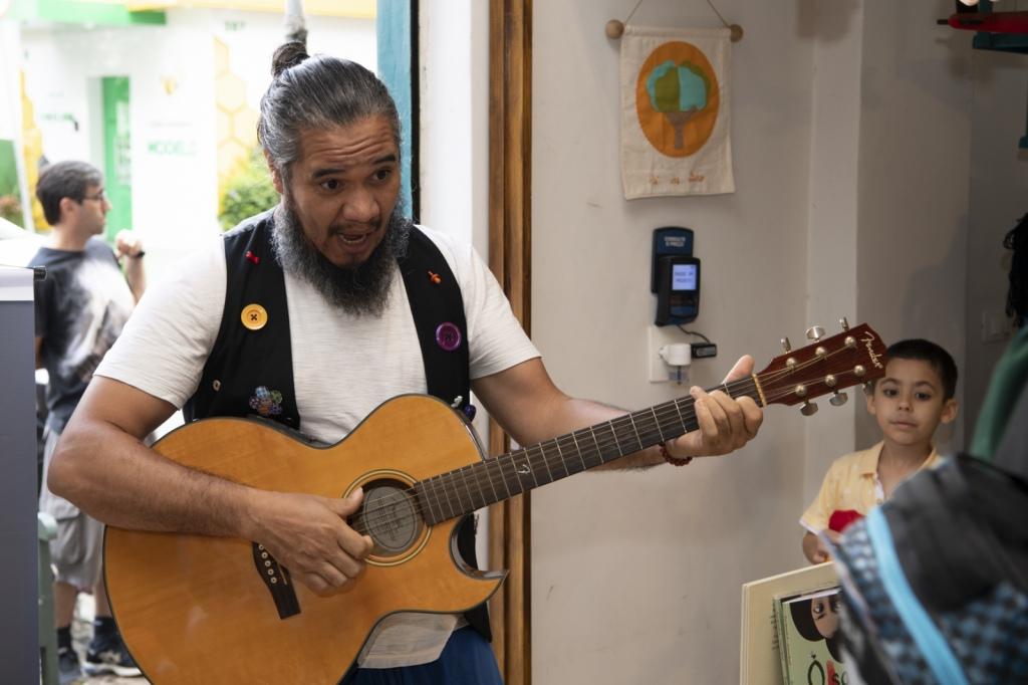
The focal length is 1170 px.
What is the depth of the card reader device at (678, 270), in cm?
295.9
